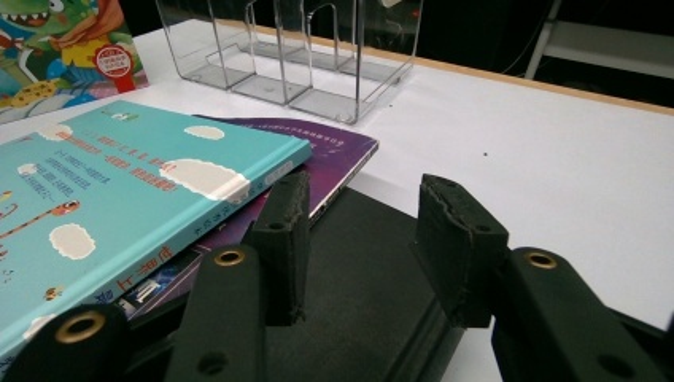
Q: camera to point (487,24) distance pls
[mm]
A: 1473 mm
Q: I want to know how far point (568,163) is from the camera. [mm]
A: 275 mm
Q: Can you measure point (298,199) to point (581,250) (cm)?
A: 20.2 cm
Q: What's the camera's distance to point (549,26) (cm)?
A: 147.5 cm
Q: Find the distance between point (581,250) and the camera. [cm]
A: 20.9 cm
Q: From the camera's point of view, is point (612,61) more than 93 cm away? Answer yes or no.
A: yes
